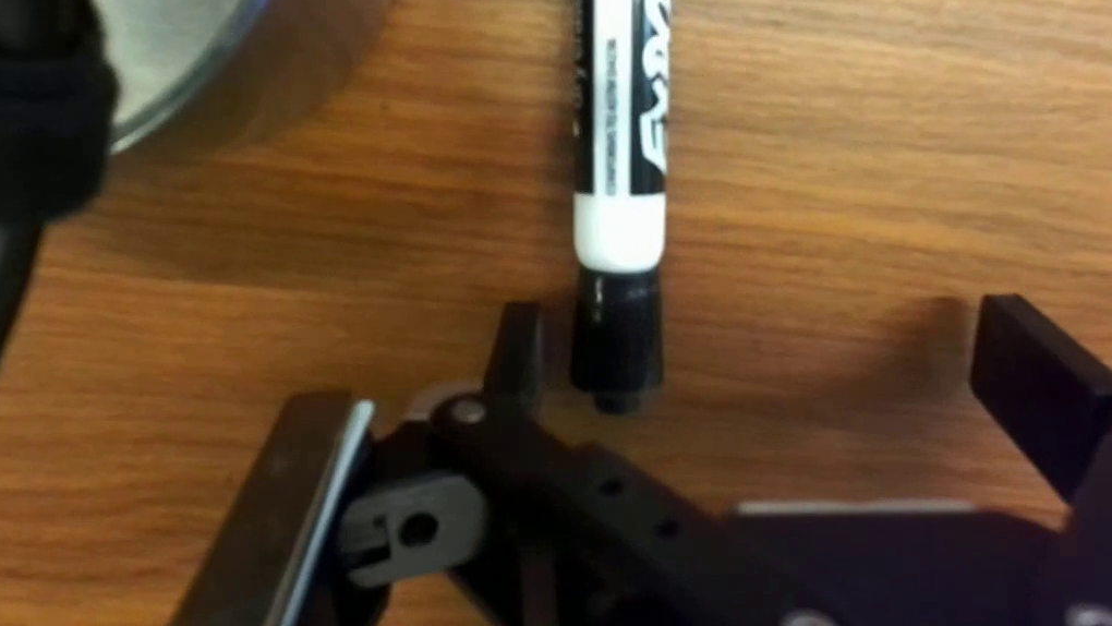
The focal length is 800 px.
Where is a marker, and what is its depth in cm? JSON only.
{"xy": [616, 68], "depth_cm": 14.9}
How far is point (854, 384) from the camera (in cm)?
18.1
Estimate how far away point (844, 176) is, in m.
0.173
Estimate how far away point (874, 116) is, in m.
0.171
